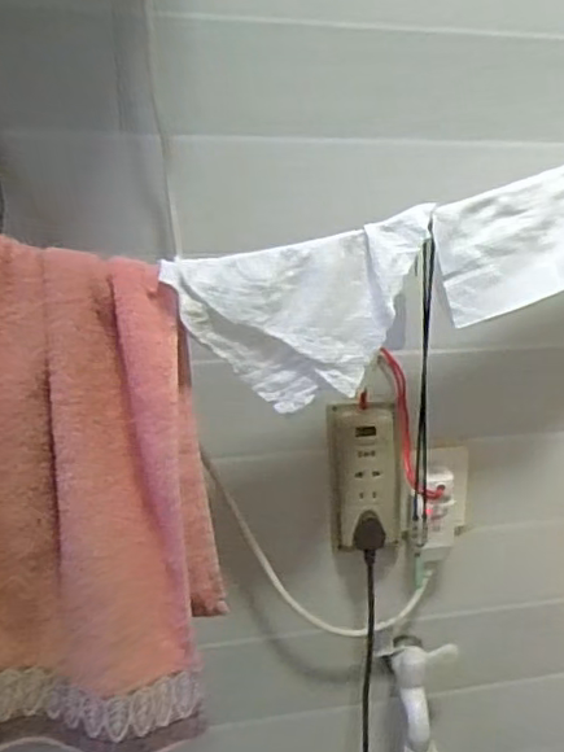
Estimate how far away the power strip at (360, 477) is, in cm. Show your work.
Opposite edges: (351, 403), (360, 548)
Actual size ≈ 14.5 cm
Size in pixels = √((360 - 351)² + (548 - 403)²) = 145 px
Focal length ≈ 750 px
Depth = focal length · actual size / size in pixels = 750 · 14.5 / 145 = 75.0 cm
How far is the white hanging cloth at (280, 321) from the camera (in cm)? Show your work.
Opposite edges: (160, 273), (433, 212)
Actual size ≈ 21.6 cm
Size in pixels = √((433 - 160)² + (273 - 212)²) = 280 px
Depth = focal length · actual size / size in pixels = 750 · 21.6 / 280 = 57.9 cm
